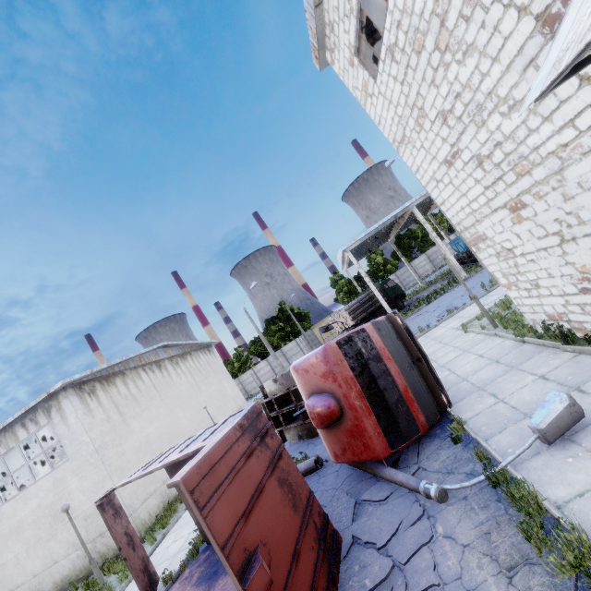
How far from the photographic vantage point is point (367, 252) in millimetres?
38875

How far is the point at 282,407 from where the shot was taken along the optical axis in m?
12.9

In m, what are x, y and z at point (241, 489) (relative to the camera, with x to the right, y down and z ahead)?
(-0.79, 2.84, 4.31)

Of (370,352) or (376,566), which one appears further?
(370,352)

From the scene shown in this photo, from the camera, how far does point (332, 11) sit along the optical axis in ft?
26.2

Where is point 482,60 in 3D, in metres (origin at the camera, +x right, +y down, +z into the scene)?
(3.17, -3.98, 5.01)

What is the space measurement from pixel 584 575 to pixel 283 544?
3542 mm

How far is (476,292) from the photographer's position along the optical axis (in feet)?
59.4

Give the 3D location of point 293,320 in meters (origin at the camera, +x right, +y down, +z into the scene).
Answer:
(-0.40, 4.42, 51.41)

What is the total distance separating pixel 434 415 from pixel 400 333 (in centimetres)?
215

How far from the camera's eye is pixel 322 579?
4.63 meters

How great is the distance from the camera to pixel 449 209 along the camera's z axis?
8.87 metres

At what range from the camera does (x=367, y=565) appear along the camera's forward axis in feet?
15.9

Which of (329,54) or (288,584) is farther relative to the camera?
(329,54)

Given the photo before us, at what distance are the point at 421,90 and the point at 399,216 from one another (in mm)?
21991

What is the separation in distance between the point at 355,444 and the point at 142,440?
46.6 ft

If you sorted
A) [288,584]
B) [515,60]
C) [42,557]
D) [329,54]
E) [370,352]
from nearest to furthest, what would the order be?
[288,584] < [515,60] < [370,352] < [329,54] < [42,557]

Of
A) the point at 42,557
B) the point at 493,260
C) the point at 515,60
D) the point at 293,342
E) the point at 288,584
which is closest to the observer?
the point at 288,584

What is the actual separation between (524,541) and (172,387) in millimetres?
21029

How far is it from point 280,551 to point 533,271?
792 cm

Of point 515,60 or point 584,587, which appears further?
point 515,60

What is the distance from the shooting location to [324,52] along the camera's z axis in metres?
9.70

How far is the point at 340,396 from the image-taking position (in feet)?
22.9
